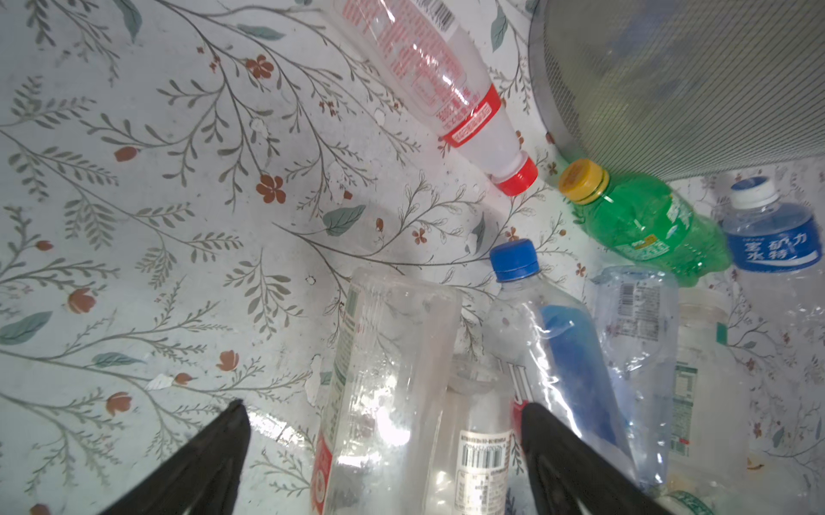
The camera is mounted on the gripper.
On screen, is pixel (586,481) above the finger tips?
No.
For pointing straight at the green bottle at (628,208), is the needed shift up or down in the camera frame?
To aim directly at the green bottle at (628,208), the end effector must shift, in its own camera frame, up.
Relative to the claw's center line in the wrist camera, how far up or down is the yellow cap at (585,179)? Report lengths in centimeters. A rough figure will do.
In the eye-in-hand camera, the up/down gap between the gripper's aim and the yellow cap at (585,179) is 4 cm up.
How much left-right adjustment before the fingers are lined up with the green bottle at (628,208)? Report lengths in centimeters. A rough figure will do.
The lateral offset of the green bottle at (628,208) from the gripper fingertips is 18 cm right.
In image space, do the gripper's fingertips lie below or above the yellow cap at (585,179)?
In the picture, the gripper's fingertips are below the yellow cap at (585,179).
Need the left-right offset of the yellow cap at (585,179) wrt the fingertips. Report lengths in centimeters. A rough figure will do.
Measured sideways from the fingers, the position of the yellow cap at (585,179) is 15 cm right.
